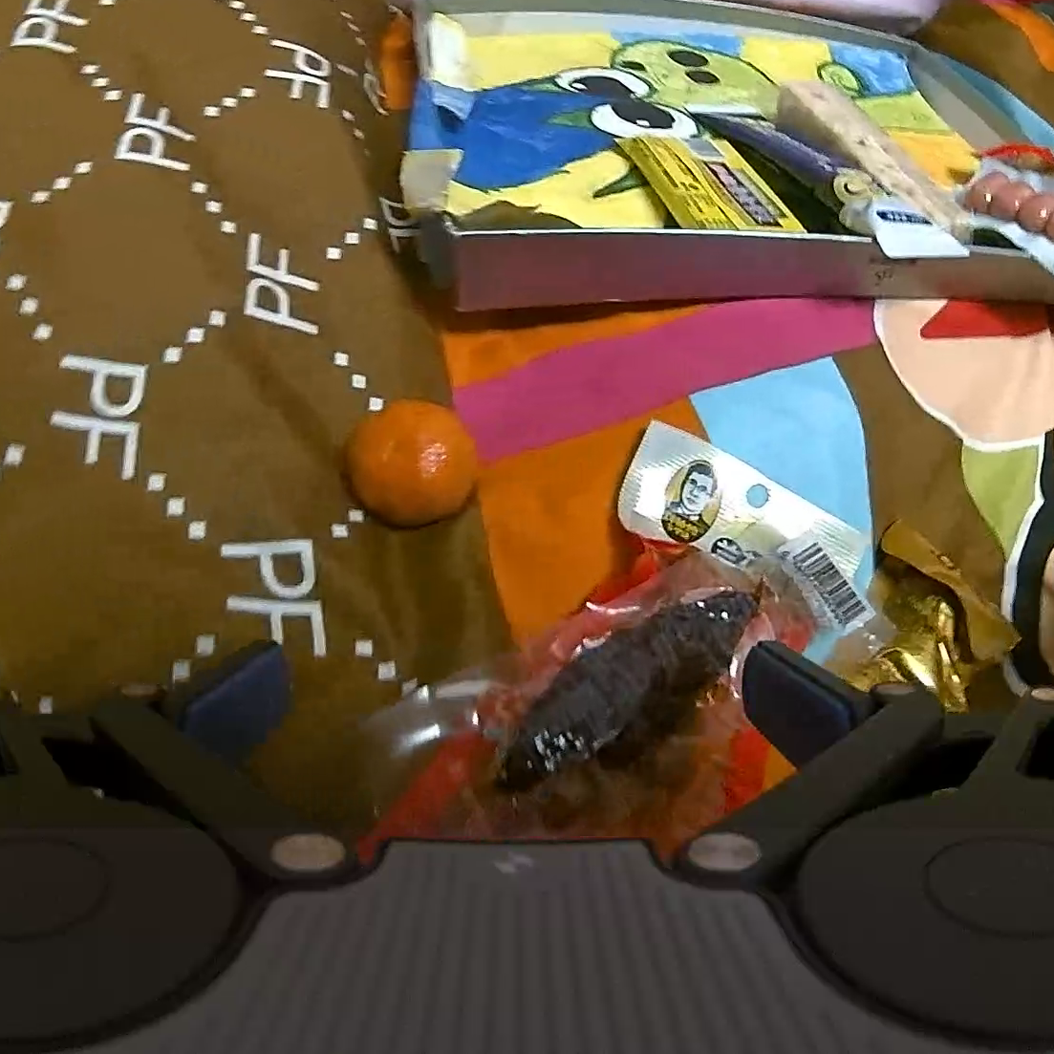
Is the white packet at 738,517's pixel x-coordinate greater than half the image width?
yes

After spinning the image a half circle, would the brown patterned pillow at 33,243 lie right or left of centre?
right

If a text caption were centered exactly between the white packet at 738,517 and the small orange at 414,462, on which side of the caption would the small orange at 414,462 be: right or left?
left

